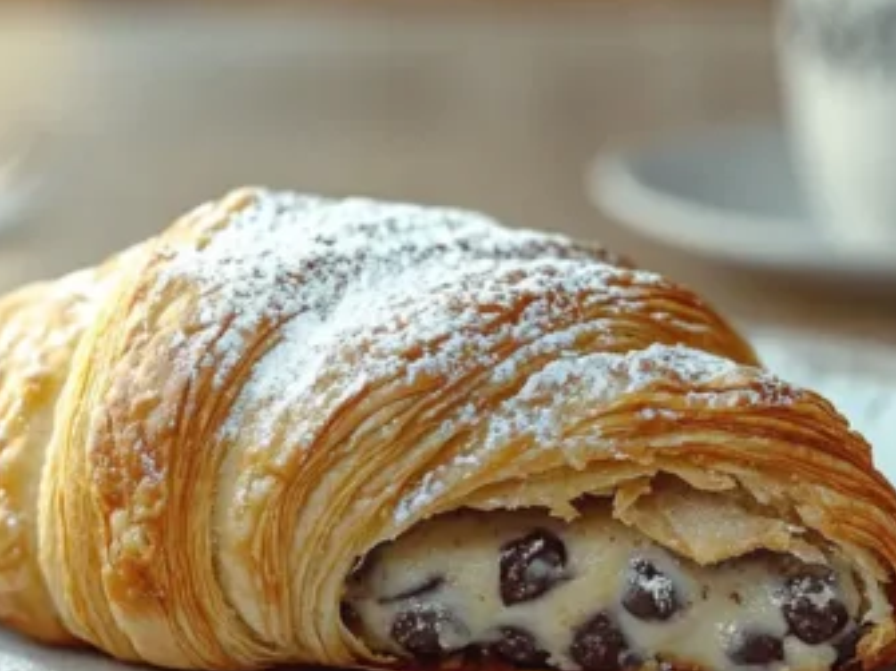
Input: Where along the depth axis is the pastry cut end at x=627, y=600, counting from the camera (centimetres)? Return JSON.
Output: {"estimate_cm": 46.3}
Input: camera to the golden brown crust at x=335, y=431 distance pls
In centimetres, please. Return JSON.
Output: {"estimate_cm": 46.3}
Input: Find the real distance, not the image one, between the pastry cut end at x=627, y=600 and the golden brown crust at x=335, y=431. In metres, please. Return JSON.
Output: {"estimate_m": 0.042}
